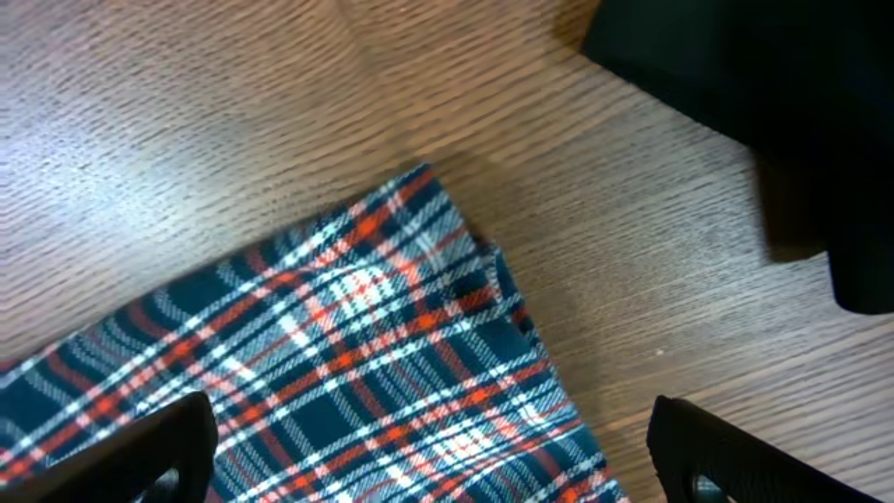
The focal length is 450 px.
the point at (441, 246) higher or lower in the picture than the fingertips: higher
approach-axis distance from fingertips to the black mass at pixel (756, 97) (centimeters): 6.5
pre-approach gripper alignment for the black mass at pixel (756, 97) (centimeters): 9.0 to the right, 5.8 up
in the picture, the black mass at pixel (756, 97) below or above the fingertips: above
